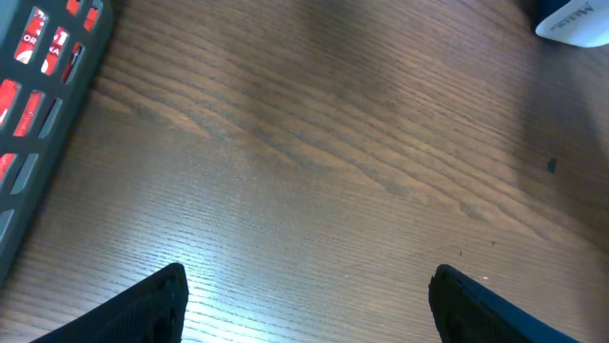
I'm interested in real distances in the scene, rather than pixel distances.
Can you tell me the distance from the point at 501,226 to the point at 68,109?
38.8 centimetres

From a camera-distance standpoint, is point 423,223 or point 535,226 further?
point 535,226

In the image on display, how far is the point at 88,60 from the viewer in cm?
21.6

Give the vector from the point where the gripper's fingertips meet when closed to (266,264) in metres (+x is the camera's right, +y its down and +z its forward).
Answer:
(-0.033, 0.045, 0.169)

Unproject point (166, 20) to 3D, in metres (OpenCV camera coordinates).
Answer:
(-0.114, -0.123, 0.248)

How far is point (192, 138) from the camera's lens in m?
0.25

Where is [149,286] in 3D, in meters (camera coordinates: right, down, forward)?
(-0.039, 0.028, 0.076)

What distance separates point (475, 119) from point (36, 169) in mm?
360

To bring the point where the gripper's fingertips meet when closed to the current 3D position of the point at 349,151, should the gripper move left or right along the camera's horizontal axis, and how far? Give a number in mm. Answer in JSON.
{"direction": "right", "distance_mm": 39}

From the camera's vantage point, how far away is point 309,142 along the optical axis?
10.67 inches

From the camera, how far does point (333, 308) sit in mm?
276

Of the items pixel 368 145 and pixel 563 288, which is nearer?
pixel 368 145

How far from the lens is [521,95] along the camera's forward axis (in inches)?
12.33

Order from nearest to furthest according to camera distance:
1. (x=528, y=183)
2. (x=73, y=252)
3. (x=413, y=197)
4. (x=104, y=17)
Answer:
(x=104, y=17)
(x=73, y=252)
(x=413, y=197)
(x=528, y=183)

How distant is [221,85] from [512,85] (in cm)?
28.6

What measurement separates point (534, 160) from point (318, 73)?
0.790ft

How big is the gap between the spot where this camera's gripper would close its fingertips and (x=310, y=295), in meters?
0.19

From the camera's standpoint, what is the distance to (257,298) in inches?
10.36

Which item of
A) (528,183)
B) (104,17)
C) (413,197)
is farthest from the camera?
(528,183)

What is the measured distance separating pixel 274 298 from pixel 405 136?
187 millimetres

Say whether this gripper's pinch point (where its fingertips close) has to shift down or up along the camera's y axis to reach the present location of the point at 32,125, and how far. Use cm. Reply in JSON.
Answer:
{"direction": "up", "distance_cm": 6.0}

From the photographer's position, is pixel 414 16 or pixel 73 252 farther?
pixel 414 16

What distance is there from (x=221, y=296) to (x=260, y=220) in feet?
0.23

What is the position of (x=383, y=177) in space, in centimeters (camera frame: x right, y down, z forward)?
(7.1, 0.5, 28.4)

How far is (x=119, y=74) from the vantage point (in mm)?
242

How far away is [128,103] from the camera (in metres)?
0.24

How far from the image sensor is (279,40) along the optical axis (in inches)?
10.47
